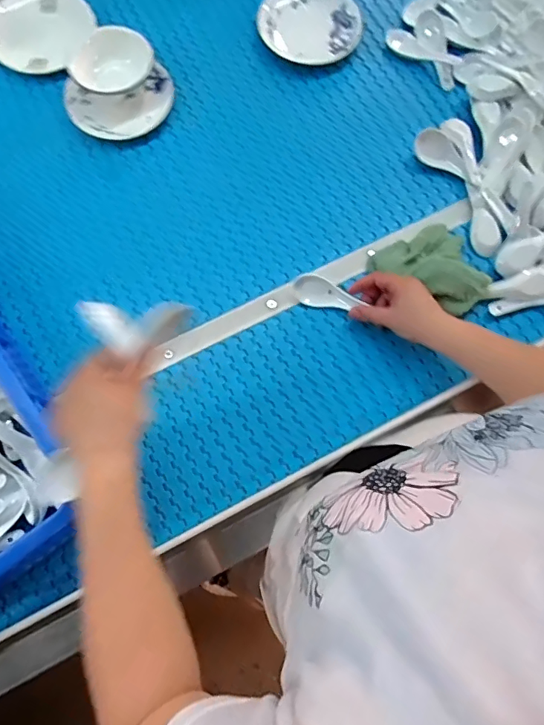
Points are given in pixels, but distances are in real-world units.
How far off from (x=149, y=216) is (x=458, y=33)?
549mm

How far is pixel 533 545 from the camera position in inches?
8.95

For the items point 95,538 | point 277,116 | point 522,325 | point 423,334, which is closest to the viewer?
point 95,538

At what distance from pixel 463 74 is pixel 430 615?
77.4 cm

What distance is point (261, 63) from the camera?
71.9 centimetres

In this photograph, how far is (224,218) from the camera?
66.5cm

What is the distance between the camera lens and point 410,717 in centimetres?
18.1

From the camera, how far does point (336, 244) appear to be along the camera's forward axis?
0.661 m

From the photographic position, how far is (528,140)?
0.676m

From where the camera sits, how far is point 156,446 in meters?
0.583

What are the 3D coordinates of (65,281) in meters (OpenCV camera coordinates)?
(-0.274, -0.108, 0.636)

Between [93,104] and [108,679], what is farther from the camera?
[93,104]

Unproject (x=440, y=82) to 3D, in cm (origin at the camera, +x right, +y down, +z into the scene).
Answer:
(25.6, -42.6, 73.0)

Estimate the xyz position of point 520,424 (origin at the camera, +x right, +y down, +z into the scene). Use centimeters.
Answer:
(16.4, 4.1, 31.6)

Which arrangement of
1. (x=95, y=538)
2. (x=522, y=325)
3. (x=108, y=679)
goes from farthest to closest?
(x=522, y=325), (x=95, y=538), (x=108, y=679)

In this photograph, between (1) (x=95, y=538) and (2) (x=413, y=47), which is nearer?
(1) (x=95, y=538)

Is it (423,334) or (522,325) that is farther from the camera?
(522,325)

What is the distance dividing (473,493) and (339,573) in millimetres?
88

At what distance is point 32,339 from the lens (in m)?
0.614

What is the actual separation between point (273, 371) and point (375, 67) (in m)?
0.501

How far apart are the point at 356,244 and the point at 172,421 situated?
34.3cm

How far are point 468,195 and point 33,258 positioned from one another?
60.5 cm

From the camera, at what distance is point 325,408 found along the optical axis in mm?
601
